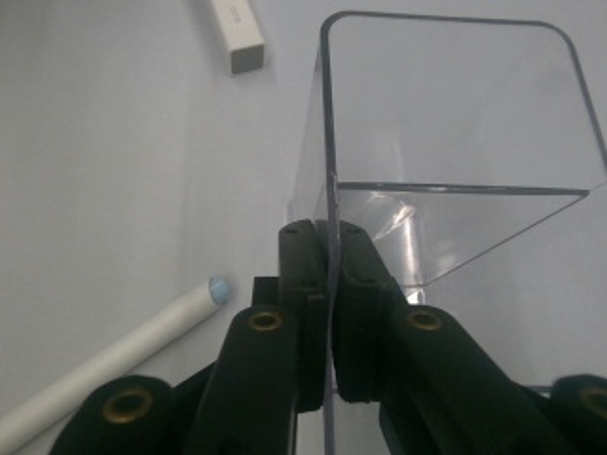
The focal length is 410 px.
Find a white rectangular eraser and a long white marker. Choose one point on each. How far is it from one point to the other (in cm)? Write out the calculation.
White rectangular eraser: at (234, 21), depth ≈ 19.9 cm
Long white marker: at (184, 313), depth ≈ 16.4 cm
Gap in the image plane ≈ 13.5 cm
Depth gap = 19.9 - 16.4 = 3.5 cm
Straight-line distance = √(gap in the image plane² + depth gap²) = √(13.5² + 3.5²) = 13.9 cm
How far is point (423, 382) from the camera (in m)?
0.061
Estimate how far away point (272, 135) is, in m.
0.202
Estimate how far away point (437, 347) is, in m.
0.066
